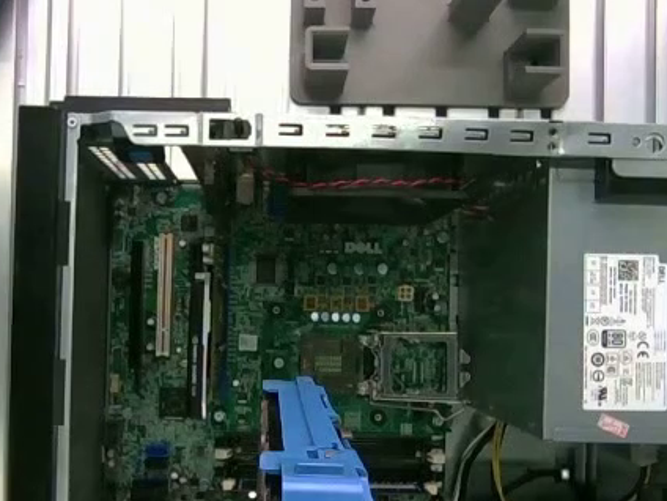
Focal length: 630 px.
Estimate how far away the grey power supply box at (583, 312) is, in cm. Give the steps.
Real size ≈ 13.5 cm
Edge pixels: (581, 440), (587, 167)
Apparent size = √((587 − 581)² + (440 − 167)²) = 273 px
Depth = focal length × real size / apparent size = 630 × 13.5 / 273 = 31.2 cm
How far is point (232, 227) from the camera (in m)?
0.451
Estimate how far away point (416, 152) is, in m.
0.294
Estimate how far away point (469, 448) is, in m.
0.442
